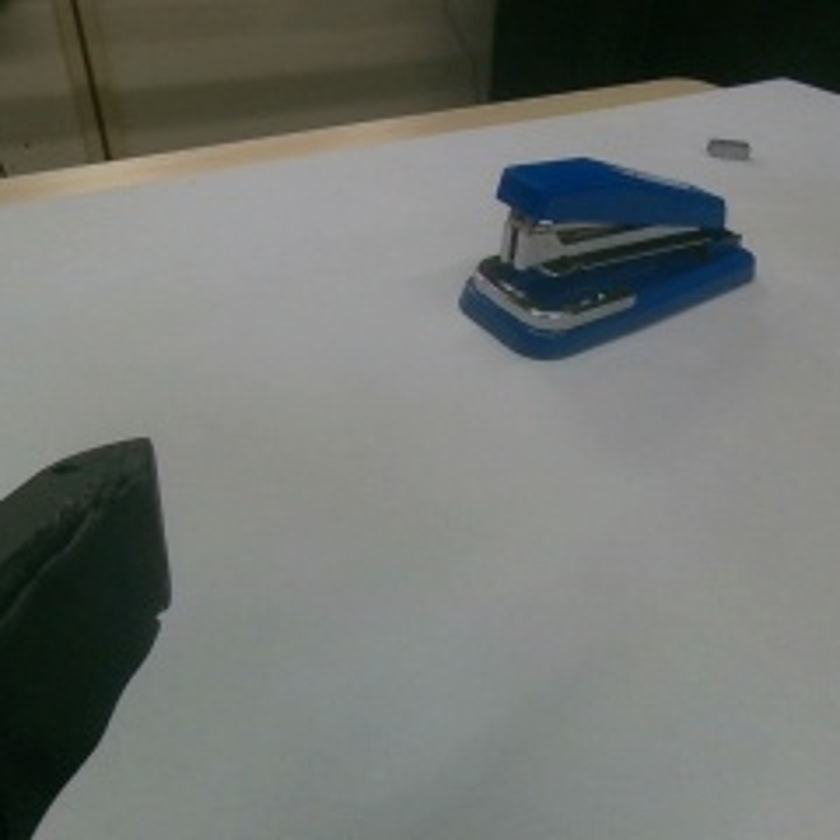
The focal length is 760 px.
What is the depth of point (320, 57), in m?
1.567
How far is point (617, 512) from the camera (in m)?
0.222
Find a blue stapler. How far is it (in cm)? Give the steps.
Position in the image: (621, 253)
Opposite edges: (591, 343), (637, 174)
Apparent span = sqrt((637 - 591)^2 + (343 - 174)^2) = 175 px
Actual span ≈ 6.6 cm
Depth = focal length * actual span / apparent span = 760 * 6.6 / 175 = 28.7 cm
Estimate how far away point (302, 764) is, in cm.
15.9
